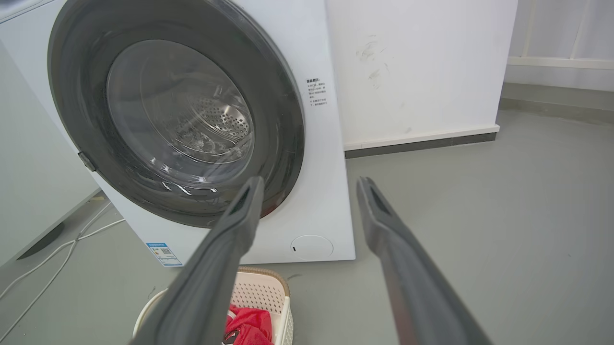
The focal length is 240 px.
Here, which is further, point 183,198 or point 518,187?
point 518,187

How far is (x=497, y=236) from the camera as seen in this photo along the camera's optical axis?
648 mm

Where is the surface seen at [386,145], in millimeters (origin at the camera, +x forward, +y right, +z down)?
(1080, 375, -113)

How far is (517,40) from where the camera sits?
1220 mm

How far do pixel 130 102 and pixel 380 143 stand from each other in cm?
92.0

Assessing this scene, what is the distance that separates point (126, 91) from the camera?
0.474 m

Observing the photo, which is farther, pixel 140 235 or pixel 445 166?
pixel 445 166

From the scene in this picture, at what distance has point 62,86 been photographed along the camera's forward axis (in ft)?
1.366

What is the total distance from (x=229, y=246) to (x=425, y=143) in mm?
1154

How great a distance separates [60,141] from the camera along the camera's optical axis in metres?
1.080

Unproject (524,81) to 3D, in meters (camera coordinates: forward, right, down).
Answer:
(1.319, 1.275, -0.512)

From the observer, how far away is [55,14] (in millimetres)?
374

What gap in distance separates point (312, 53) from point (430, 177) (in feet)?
2.481

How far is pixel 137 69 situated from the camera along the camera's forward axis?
0.440 metres

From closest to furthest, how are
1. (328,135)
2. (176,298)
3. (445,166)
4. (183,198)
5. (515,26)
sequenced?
(176,298) → (328,135) → (183,198) → (445,166) → (515,26)

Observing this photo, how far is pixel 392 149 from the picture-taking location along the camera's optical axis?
3.598 ft

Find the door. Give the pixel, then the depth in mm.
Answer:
(282, 120), 392 mm

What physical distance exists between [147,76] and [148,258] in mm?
692
